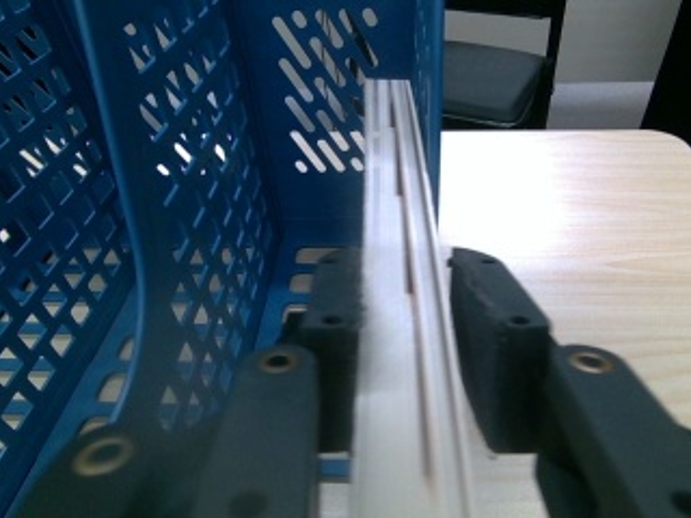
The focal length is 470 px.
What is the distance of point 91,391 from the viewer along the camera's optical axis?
0.231 metres

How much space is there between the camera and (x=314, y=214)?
0.956 feet

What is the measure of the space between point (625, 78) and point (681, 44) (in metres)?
0.506

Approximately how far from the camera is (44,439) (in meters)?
0.210

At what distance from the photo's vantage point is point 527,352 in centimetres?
7.4

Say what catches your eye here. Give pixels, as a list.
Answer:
- case (400,162)

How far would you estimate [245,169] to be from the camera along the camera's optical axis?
0.230 m

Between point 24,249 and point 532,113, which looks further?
point 532,113

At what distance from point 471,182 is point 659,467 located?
311 millimetres

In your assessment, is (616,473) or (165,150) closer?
(616,473)

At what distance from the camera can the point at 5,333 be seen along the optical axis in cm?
19.1

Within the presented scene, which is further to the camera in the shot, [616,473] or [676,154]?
[676,154]

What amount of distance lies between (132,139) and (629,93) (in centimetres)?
177.1

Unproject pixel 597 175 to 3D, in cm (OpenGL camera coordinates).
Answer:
(18.7, 6.2, -34.0)

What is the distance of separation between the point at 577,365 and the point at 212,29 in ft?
0.612

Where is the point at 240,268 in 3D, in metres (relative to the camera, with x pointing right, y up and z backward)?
(-0.049, -0.005, -0.224)

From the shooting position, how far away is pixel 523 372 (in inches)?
2.93

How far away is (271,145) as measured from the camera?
26.2cm
